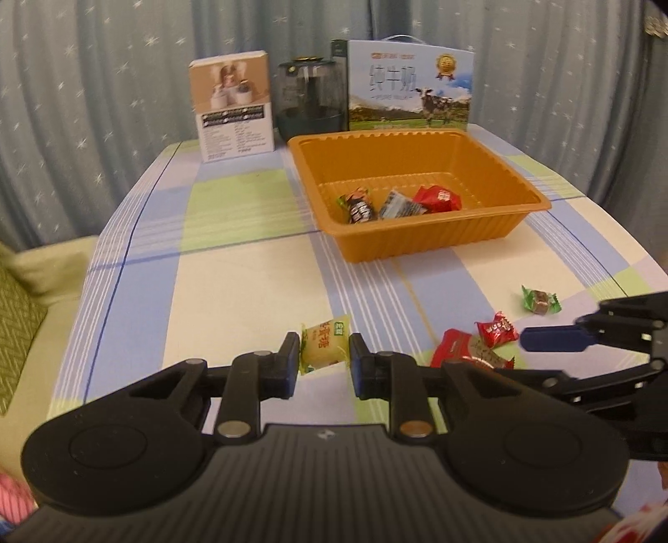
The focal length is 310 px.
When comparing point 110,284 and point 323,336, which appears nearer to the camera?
point 323,336

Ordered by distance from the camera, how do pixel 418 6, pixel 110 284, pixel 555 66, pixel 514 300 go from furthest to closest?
pixel 555 66 → pixel 418 6 → pixel 110 284 → pixel 514 300

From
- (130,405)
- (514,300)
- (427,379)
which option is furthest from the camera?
(514,300)

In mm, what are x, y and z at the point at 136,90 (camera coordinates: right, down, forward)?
(-455, -420, 561)

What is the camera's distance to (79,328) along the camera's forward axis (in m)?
0.240

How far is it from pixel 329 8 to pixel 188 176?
46.2cm

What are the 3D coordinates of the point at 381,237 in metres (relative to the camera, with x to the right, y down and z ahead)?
(0.050, -0.024, 0.275)

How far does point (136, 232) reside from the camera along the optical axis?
355 millimetres

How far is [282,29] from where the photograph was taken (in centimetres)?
59.9

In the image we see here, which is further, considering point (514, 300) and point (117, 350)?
point (514, 300)

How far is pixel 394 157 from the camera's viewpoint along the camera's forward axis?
417mm

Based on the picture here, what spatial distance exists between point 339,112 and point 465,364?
1.746 ft

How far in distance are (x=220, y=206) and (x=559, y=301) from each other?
0.425 metres

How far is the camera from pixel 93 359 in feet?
0.709

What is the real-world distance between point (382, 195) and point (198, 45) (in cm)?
56.1

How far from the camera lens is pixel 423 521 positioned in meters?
0.035

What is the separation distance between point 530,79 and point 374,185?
869mm

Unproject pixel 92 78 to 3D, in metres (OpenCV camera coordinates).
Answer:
(-0.570, -0.455, 0.494)

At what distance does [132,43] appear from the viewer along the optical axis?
18.81 inches

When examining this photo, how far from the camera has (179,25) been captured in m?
0.484

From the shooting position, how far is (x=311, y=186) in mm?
292

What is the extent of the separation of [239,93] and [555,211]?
546mm

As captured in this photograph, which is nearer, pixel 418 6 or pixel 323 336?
pixel 323 336
